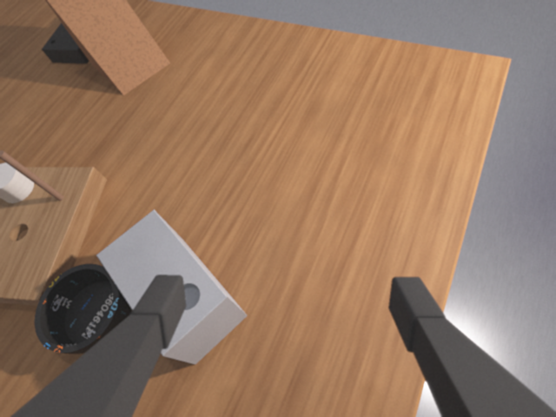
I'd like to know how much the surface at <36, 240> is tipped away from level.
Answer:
Roughly 0 degrees
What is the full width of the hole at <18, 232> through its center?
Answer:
Roughly 1.5cm
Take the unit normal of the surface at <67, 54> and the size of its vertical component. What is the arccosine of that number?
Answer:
Roughly 88 degrees
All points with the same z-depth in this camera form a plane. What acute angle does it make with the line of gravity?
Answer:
Roughly 60 degrees
